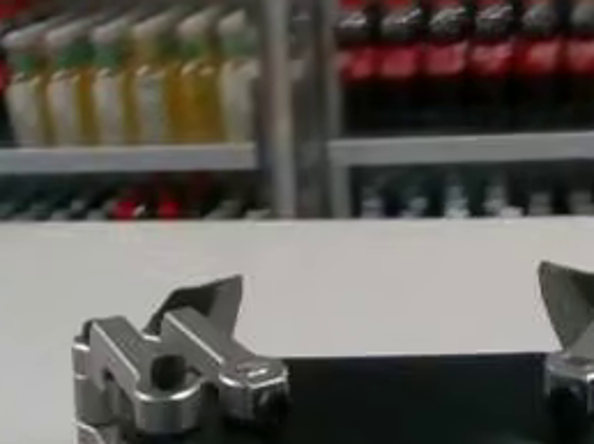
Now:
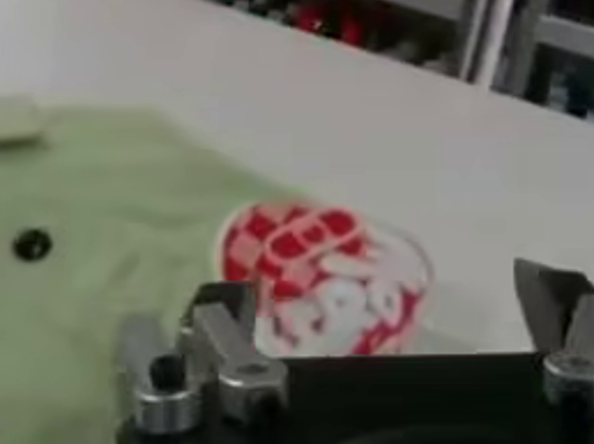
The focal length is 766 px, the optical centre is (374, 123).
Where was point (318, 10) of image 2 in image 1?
[136, 197]
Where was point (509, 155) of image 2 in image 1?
[296, 262]
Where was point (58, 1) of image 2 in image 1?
out of view
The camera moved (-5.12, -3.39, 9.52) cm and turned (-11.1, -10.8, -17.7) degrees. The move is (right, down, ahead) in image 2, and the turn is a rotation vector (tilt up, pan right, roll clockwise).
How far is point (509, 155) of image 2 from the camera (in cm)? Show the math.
In image 1: (296, 262)
Lens distortion: small
Without the rotation = (296, 262) rotated by (11.1, 10.8, 17.7) degrees = (424, 106)
Parallax in x = 424 - 509 = -85 px
Pixels from centre = 424 - 374 = 50 px
Depth = (focal length * move right - pixels from centre * move ahead) / parallax = (766 * (-5.12) - 50 * 9.52) / (-85) = (-3921.92 - 476) / (-85) = -4397.92 / (-85) = 51.7 cm
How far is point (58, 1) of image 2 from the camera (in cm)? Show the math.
In image 1: out of view, so can't triangulate
Depth: about 61.0 cm
